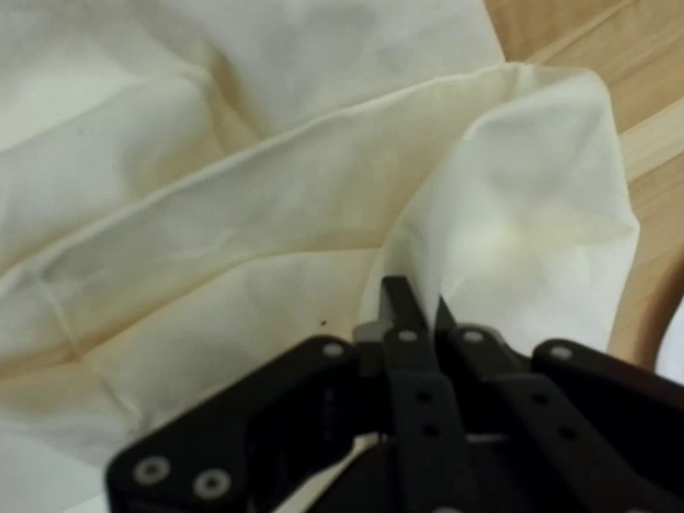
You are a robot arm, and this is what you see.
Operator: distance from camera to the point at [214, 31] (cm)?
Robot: 16.8 cm
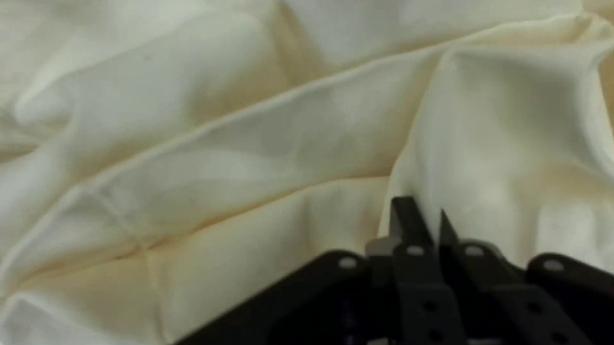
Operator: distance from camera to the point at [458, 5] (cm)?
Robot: 15.3 cm
